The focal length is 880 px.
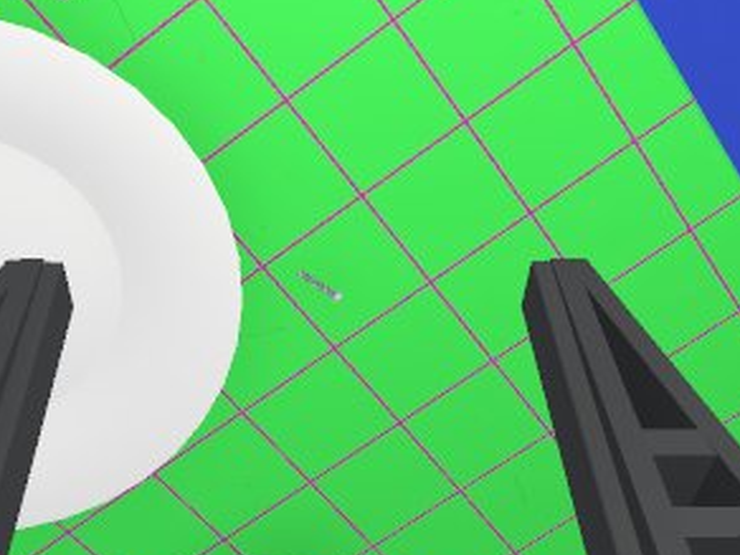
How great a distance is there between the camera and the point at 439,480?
44.5cm

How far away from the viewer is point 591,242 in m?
0.396

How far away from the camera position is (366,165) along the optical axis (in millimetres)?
363

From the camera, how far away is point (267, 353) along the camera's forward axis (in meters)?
0.397
